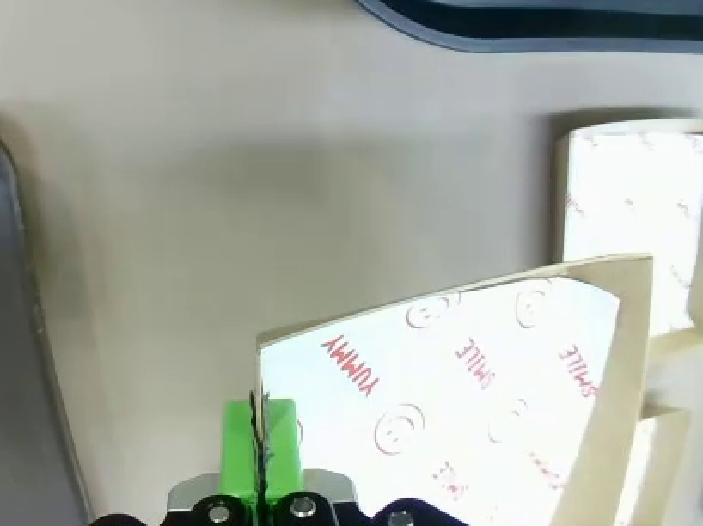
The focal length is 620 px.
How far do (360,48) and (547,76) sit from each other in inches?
4.23

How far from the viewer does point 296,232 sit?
32.1 centimetres

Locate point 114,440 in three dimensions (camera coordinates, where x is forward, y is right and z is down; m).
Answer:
(0.335, -0.136, 0.106)

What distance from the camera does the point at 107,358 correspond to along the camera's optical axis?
320mm

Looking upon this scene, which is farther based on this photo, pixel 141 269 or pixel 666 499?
pixel 666 499

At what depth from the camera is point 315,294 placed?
33.3 centimetres

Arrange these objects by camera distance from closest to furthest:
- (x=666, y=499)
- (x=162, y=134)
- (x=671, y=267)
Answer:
(x=162, y=134), (x=671, y=267), (x=666, y=499)

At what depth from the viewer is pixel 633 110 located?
0.341 metres

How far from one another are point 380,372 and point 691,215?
12.16 inches

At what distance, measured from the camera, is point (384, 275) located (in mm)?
337

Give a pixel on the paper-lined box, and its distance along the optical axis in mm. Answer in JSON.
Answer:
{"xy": [636, 205], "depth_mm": 359}

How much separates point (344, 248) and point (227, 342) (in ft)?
0.267

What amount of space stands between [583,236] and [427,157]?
0.112 metres

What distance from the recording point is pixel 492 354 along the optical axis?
0.172 meters

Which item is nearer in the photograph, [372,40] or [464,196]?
[372,40]

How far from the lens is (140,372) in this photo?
0.326m

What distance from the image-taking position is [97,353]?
12.51 inches

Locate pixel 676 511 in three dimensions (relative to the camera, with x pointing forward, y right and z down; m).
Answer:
(0.457, 0.284, 0.211)

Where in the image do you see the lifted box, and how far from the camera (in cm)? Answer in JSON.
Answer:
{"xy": [464, 411], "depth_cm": 17.1}
